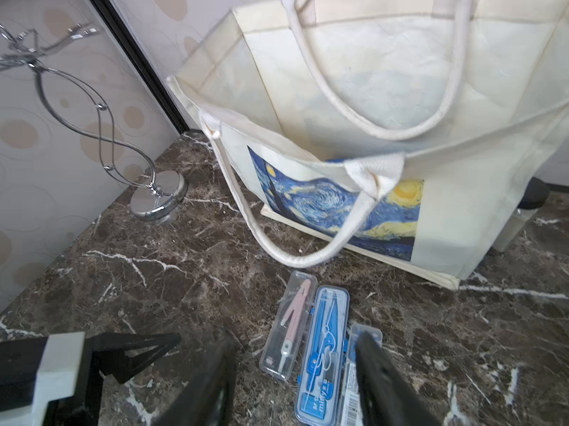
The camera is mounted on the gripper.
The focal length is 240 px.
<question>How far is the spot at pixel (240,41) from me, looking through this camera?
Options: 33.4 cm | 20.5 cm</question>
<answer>33.4 cm</answer>
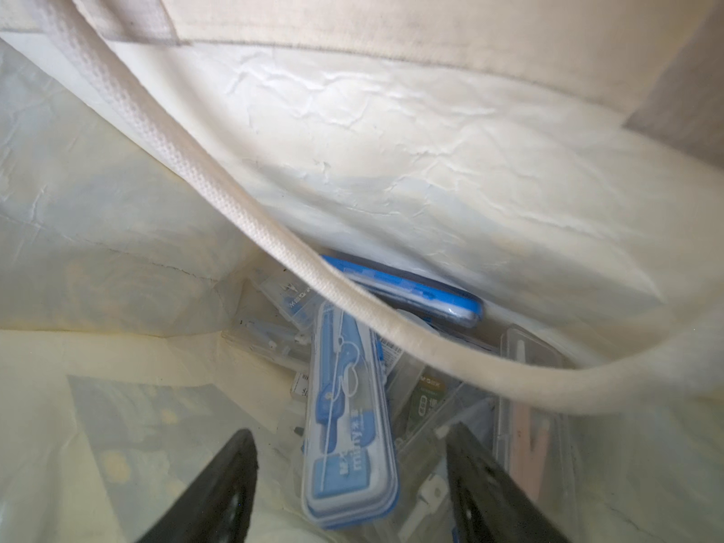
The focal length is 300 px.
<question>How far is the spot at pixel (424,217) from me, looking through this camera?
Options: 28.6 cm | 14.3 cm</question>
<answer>14.3 cm</answer>
